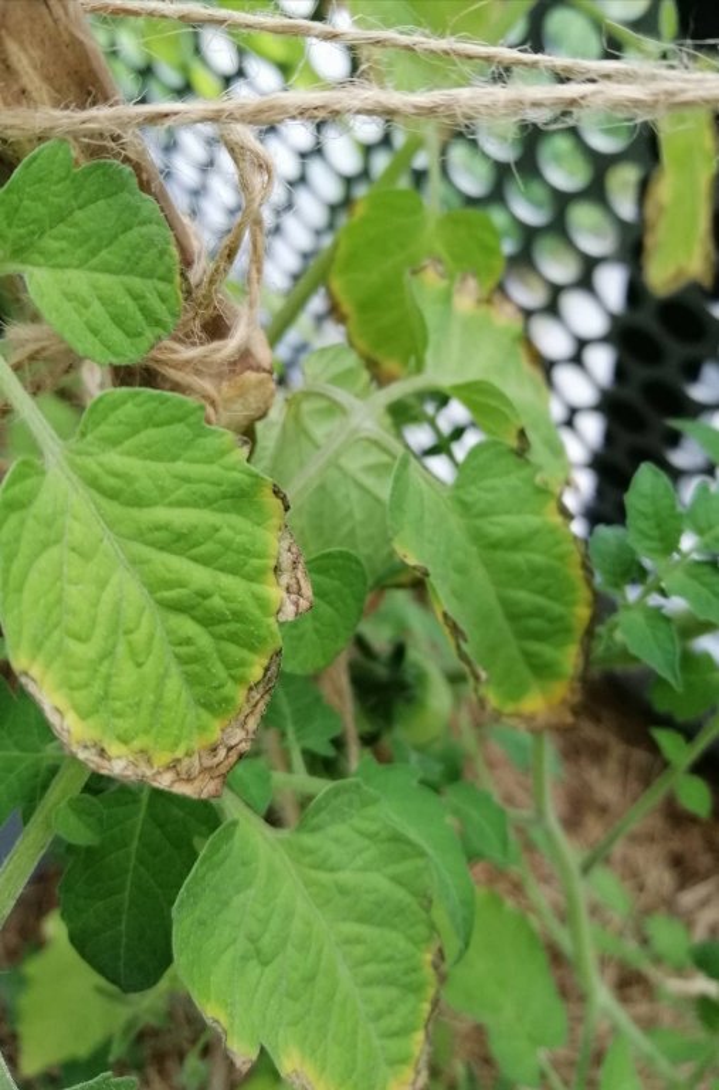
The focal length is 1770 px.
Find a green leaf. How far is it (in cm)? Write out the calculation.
Location: (498, 571)
Edges: (407, 457), (558, 701)
Apparent size = √((558 − 407)² + (701 − 457)²) = 287 px
Real size ≈ 7.5 cm
Distance = focal length × real size ÷ apparent size = 1770 × 7.5 ÷ 287 = 46.3 cm
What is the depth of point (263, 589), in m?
0.370
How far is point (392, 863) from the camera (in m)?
0.423
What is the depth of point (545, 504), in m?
0.463
